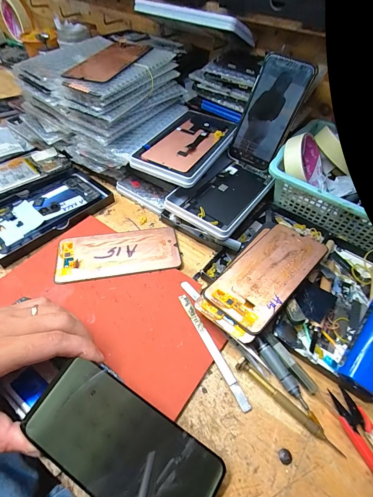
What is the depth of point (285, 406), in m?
0.241
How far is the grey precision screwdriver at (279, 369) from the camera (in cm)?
25.9
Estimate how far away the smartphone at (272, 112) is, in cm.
39.3
